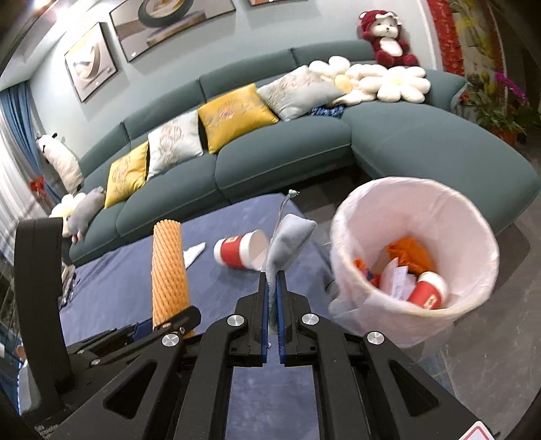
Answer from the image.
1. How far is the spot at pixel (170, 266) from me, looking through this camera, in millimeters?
Approx. 174 millimeters
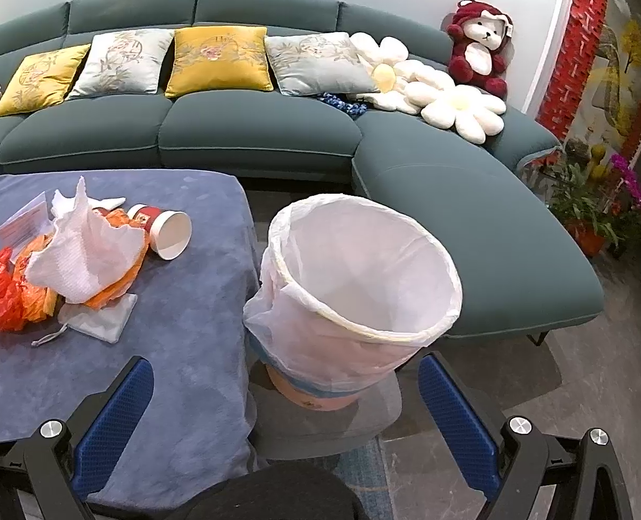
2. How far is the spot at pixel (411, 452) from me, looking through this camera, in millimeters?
Approx. 713 millimeters
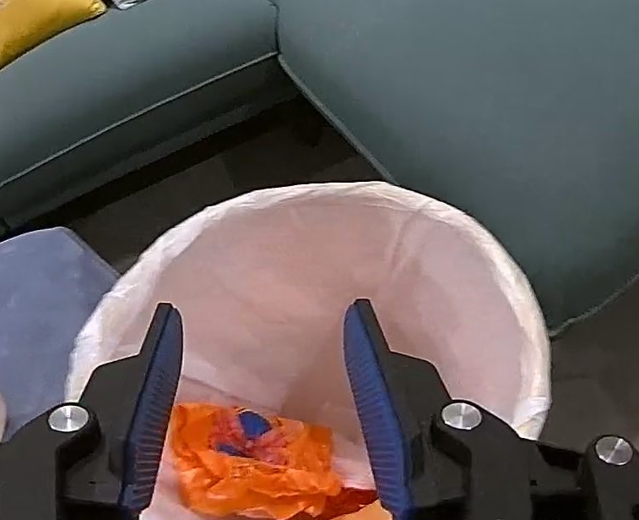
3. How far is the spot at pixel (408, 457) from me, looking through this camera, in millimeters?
Approx. 82 millimeters
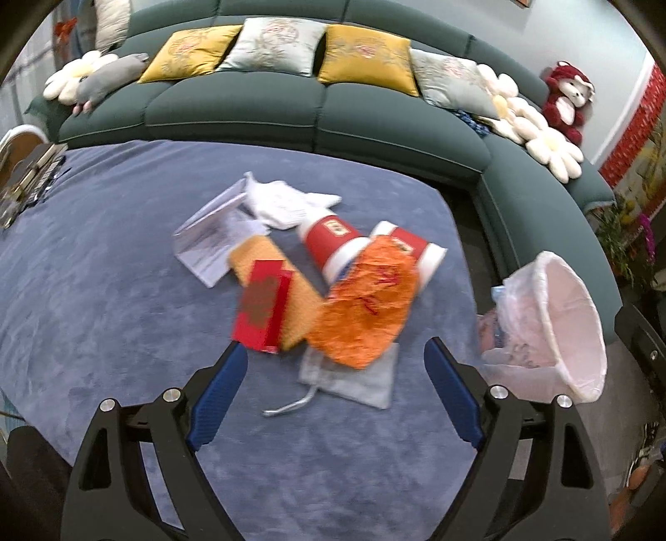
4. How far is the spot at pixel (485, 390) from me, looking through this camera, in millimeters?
Approx. 72 millimeters
